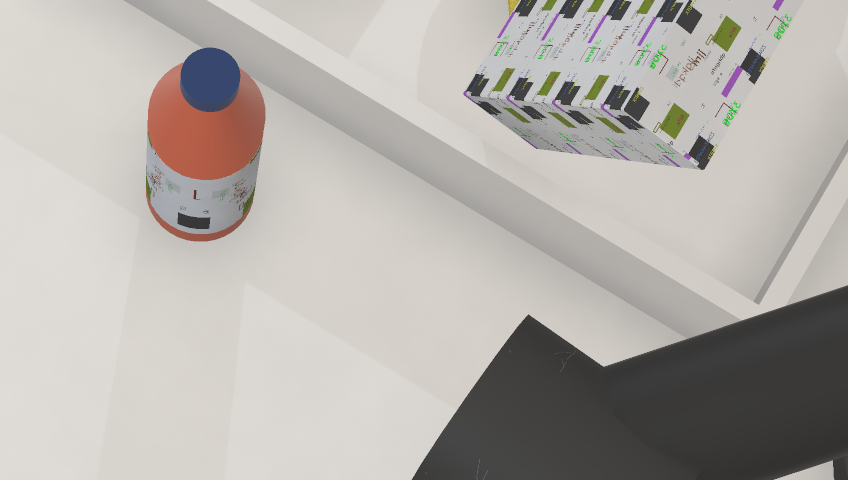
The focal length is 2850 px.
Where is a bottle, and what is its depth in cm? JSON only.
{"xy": [203, 146], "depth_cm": 146.5}
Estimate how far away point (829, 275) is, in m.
1.636
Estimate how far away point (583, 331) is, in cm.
161.1
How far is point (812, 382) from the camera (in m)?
1.242
